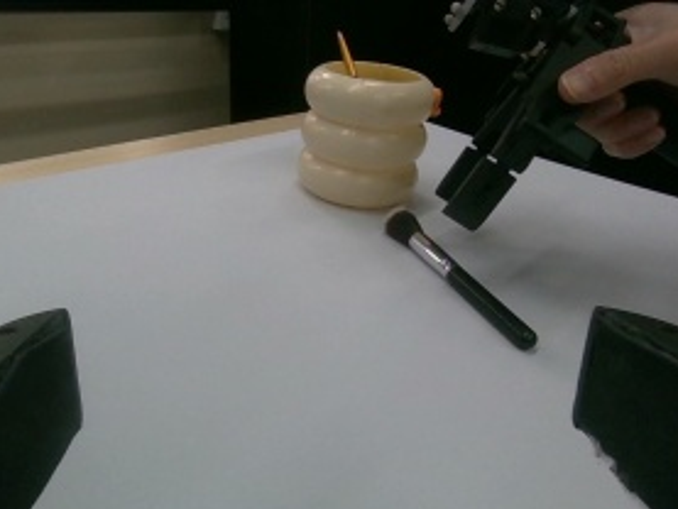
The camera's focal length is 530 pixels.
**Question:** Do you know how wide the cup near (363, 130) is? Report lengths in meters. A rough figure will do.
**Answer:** Approx. 0.10 meters

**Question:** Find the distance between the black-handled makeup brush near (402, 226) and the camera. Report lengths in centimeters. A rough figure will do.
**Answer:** Approx. 39 centimeters

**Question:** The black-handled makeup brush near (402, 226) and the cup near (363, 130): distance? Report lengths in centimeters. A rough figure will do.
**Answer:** Approx. 8 centimeters

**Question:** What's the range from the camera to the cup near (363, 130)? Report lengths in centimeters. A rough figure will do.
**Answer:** Approx. 40 centimeters

